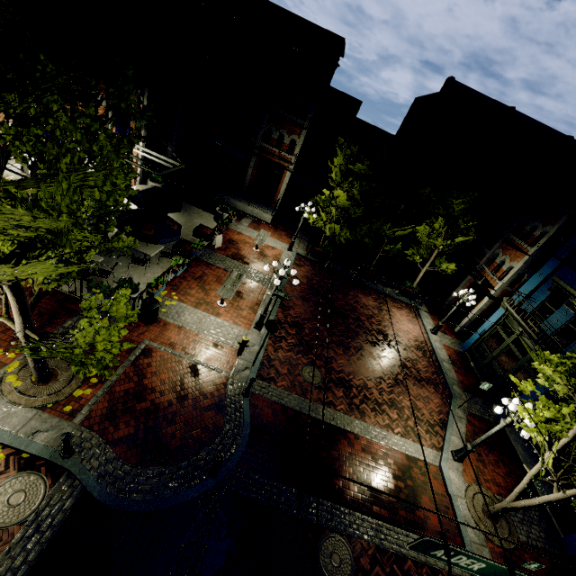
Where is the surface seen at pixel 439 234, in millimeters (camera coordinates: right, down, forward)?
(10326, -3646, 19609)

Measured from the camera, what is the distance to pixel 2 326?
345 inches

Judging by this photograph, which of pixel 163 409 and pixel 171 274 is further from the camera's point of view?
pixel 171 274

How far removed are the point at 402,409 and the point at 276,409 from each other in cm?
590

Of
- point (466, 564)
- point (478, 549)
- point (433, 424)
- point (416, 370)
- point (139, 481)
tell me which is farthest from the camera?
point (416, 370)

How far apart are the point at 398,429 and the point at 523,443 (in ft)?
22.8

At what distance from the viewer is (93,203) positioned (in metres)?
5.81

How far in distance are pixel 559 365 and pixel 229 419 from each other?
9.34 meters

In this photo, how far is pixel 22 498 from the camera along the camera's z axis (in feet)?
20.2

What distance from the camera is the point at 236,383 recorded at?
10.2 m

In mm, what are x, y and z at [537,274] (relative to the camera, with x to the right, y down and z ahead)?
(13401, -700, 15453)

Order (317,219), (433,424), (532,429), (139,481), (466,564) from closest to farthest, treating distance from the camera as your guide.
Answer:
(466,564) → (139,481) → (532,429) → (433,424) → (317,219)

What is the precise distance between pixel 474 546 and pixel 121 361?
12408mm

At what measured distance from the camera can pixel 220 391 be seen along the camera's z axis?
9758 millimetres

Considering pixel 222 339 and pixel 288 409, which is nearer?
pixel 288 409

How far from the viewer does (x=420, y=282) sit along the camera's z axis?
25281mm

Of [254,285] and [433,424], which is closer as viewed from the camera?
[433,424]

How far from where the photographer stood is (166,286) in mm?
12820

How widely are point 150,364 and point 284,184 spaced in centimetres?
1825

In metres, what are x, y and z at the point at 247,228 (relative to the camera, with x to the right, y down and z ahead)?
(-2.94, -4.29, 20.66)

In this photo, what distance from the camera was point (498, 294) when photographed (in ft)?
59.7

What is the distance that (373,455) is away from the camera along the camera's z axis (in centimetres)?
1012

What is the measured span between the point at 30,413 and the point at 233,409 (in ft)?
17.3
